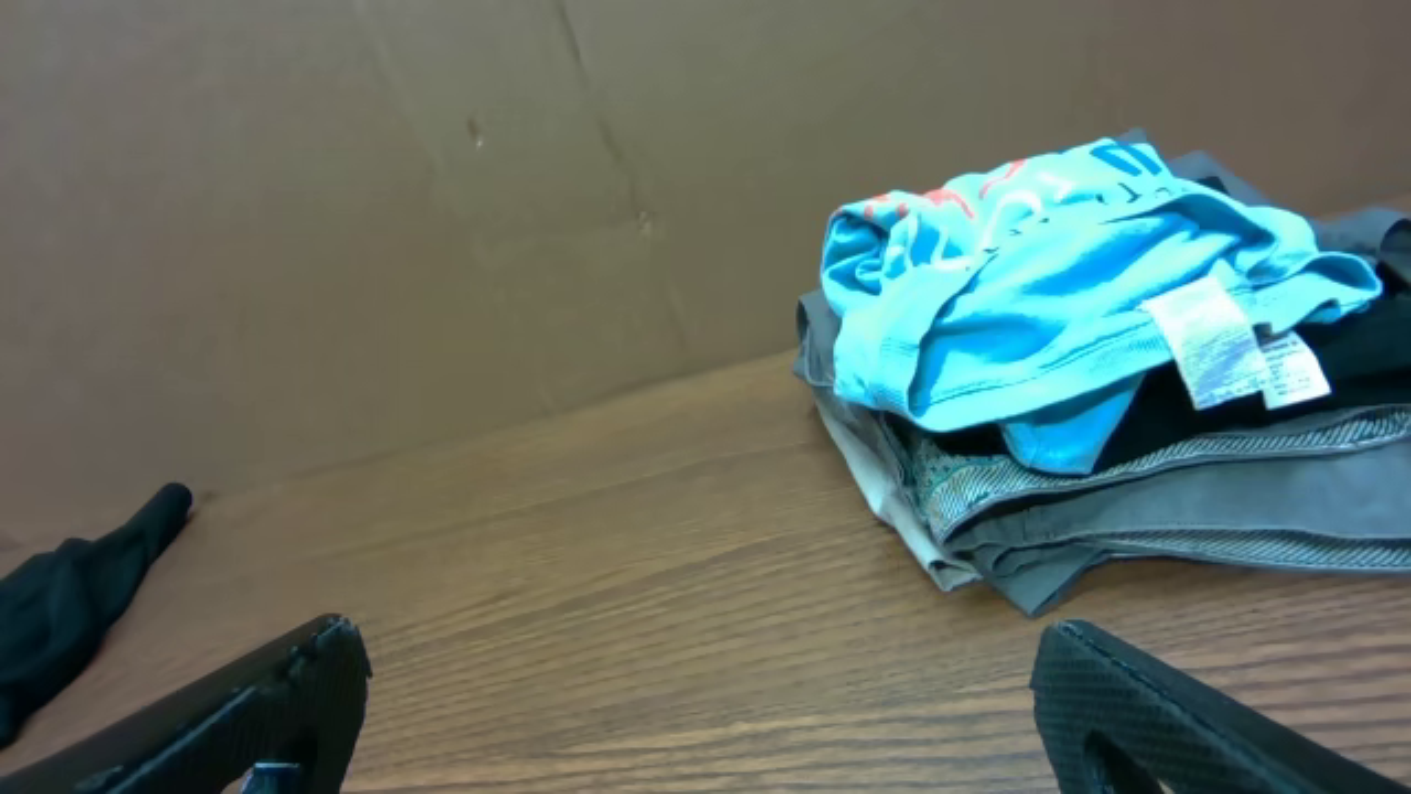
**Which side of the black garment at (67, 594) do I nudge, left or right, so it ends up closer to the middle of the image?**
Left

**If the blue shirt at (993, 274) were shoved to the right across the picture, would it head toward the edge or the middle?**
The edge

